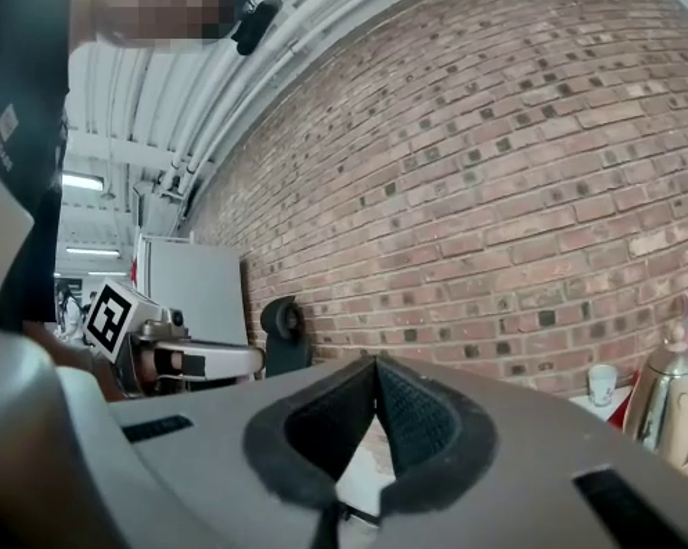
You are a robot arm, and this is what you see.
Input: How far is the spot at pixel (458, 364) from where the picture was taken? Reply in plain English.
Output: Looking through the camera, the spot at pixel (458, 364) is about 508 mm away.
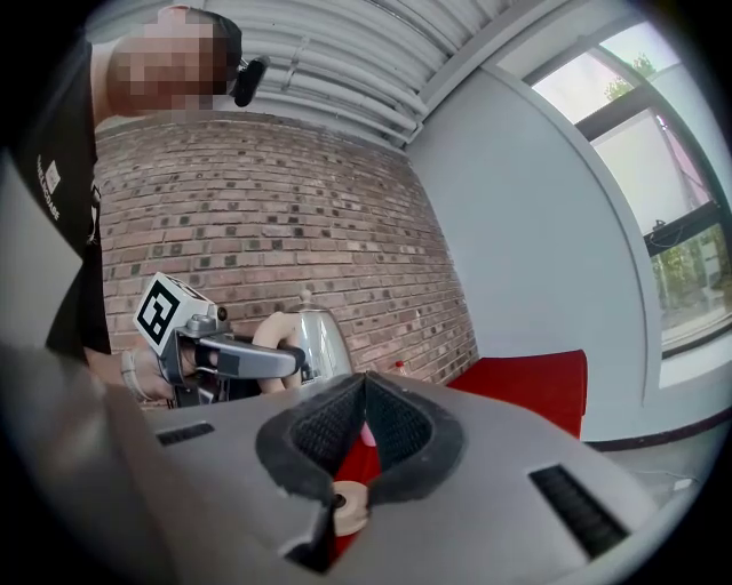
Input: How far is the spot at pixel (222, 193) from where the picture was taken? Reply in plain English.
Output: Looking through the camera, the spot at pixel (222, 193) is about 518 mm away.
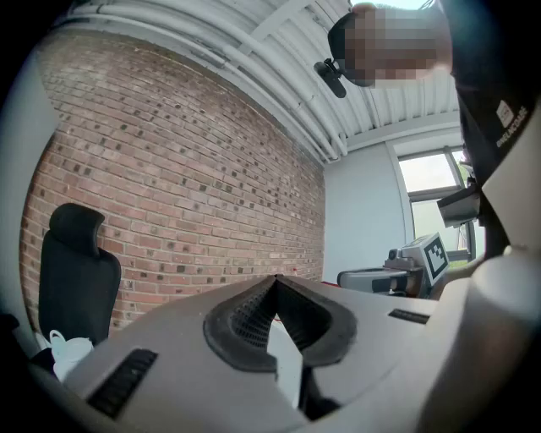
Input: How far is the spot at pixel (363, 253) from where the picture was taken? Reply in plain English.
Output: Looking through the camera, the spot at pixel (363, 253) is about 1331 mm away.
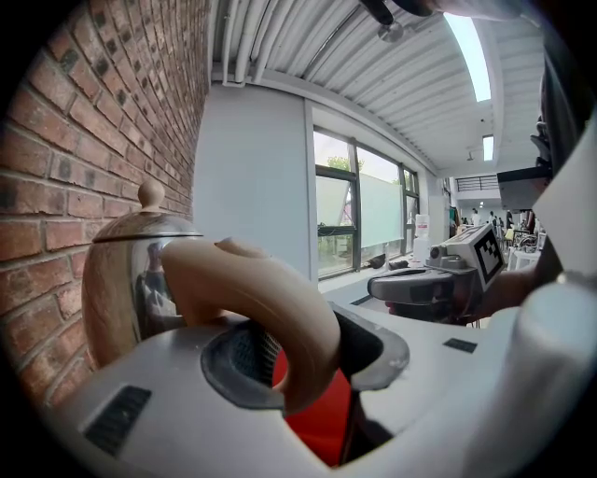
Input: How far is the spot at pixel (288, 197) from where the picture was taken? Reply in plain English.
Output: Looking through the camera, the spot at pixel (288, 197) is about 1312 mm away.
